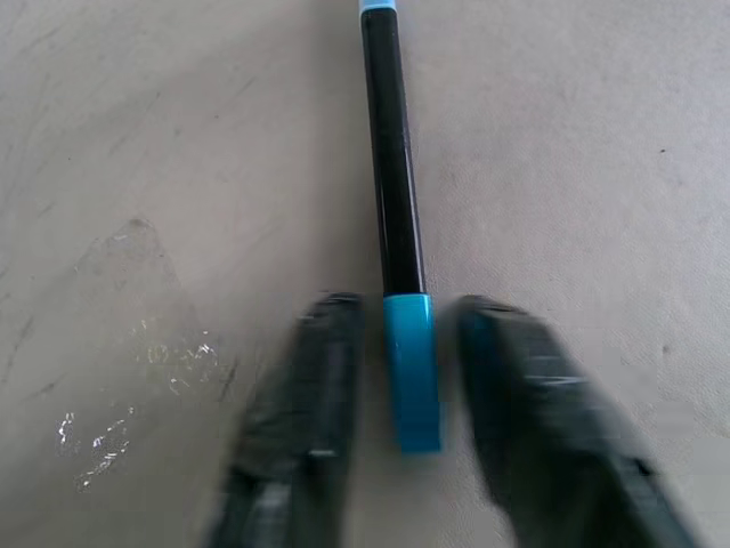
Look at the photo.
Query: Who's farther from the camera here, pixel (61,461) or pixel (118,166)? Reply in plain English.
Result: Pixel (118,166) is further away.
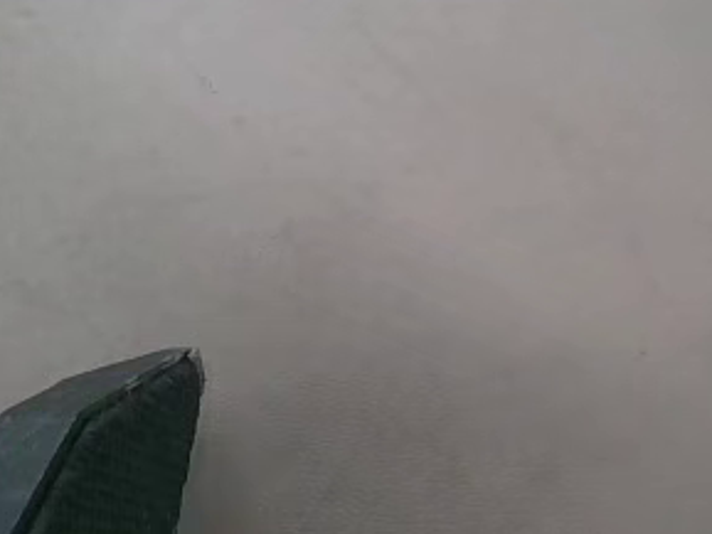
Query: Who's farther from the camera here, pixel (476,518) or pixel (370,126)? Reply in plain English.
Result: Pixel (370,126) is further away.
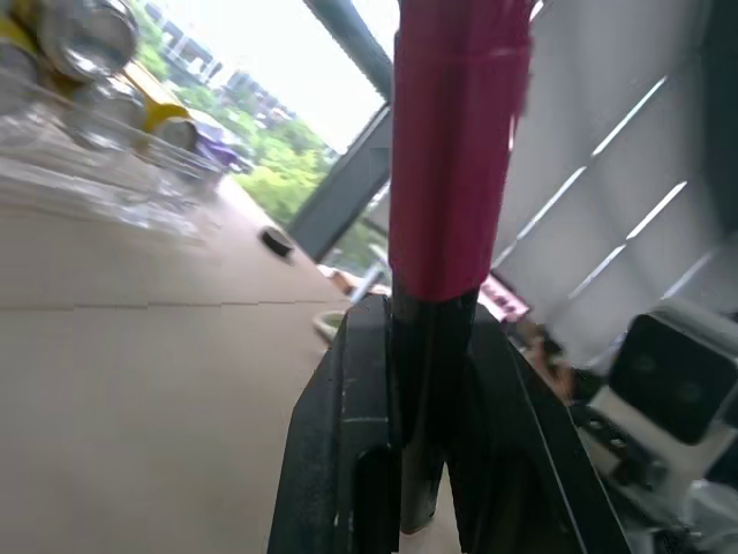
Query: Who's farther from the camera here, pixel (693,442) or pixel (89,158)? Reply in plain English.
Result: Pixel (89,158) is further away.
